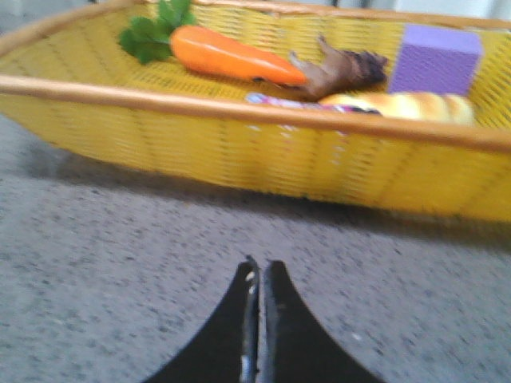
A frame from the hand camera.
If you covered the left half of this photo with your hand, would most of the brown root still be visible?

yes

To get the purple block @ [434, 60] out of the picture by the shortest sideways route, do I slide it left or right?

right

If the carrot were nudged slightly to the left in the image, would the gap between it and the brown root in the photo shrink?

no

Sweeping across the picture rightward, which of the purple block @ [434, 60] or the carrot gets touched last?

the purple block

